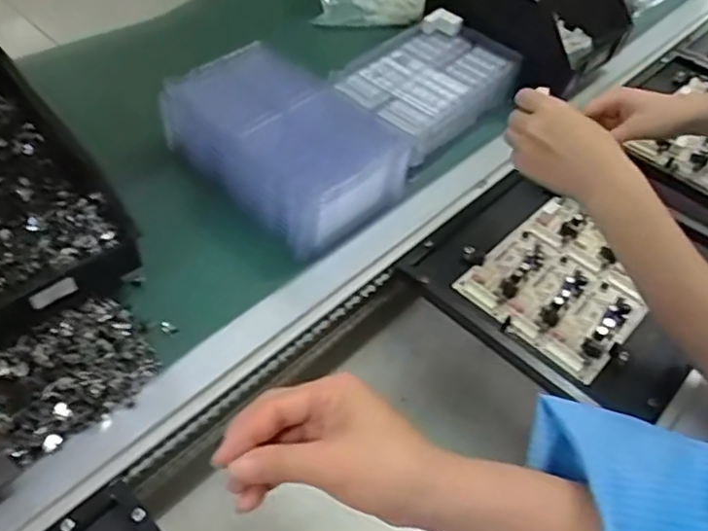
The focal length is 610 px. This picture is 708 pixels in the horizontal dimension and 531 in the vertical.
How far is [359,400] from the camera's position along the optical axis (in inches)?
13.52

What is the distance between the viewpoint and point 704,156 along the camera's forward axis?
2.096 ft

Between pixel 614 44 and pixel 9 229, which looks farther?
pixel 614 44

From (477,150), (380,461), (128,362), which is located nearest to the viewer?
(380,461)

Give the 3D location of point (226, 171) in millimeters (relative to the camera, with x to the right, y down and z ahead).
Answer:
(-116, -85, 549)

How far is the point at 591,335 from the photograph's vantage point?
1.655ft

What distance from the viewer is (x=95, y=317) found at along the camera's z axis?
0.46 metres

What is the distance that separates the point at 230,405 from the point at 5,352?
165 millimetres

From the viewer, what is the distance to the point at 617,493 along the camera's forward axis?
32.1 centimetres

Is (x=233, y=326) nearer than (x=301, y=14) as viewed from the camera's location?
Yes

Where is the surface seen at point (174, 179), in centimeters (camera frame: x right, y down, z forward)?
(-17.3, -8.3, 58.2)

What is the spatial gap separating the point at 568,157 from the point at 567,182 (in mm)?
20

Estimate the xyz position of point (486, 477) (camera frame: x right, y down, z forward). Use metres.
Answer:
(0.073, 0.117, 0.340)

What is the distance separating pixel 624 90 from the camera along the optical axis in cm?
54.7

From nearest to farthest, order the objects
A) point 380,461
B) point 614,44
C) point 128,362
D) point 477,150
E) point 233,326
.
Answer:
point 380,461 < point 128,362 < point 233,326 < point 477,150 < point 614,44

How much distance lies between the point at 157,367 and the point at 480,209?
0.33 m

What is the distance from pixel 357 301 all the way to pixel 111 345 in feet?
0.65

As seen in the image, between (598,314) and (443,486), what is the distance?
0.26 meters

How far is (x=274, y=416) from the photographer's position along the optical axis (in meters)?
0.35

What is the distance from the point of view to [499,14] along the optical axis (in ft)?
2.17

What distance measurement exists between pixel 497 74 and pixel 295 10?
0.27 meters

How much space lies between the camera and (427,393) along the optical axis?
1.939 feet

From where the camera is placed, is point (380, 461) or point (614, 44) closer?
point (380, 461)
